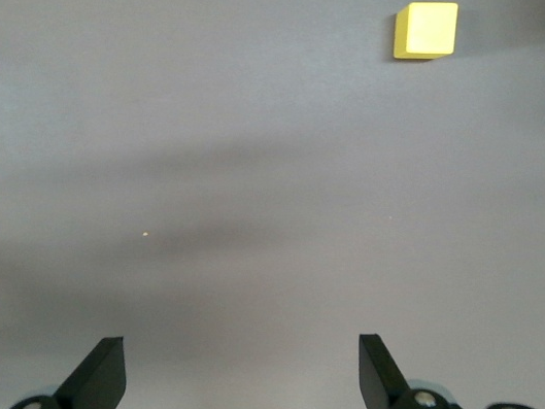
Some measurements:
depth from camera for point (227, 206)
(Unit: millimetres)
498
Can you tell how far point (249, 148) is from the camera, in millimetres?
481
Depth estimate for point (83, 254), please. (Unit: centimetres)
51.5
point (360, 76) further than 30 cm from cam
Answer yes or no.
yes
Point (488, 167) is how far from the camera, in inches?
19.0
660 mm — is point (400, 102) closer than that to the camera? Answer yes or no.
yes
